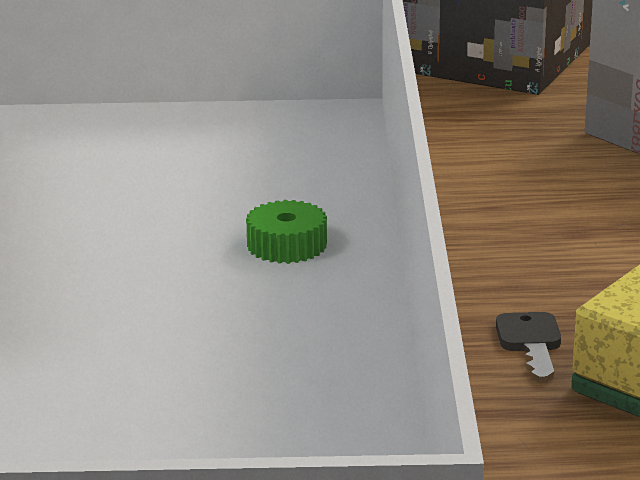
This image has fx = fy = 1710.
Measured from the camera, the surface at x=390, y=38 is 694 mm away.
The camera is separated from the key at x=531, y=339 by 581 mm.
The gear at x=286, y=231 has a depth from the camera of 631 mm.
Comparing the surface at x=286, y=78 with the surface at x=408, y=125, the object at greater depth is the surface at x=286, y=78.
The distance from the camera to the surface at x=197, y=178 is 701 mm.
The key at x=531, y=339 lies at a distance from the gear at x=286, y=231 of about 105 mm.
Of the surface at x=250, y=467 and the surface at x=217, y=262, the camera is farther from the surface at x=217, y=262.
